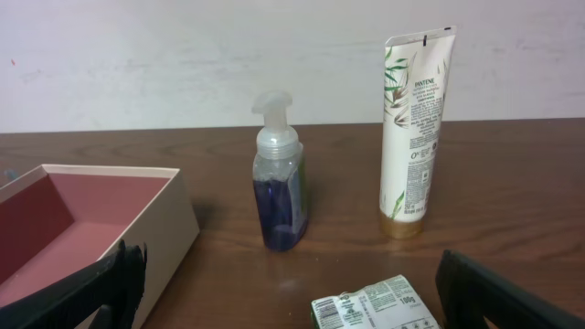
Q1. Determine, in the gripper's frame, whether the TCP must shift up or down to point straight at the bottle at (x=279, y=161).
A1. Move the gripper down.

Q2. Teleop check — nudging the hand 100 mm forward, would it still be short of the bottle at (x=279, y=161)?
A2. Yes

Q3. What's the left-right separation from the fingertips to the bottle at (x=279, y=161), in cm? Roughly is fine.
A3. 1 cm left, approximately.

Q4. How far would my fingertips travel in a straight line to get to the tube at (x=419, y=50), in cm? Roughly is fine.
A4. About 22 cm straight-line.

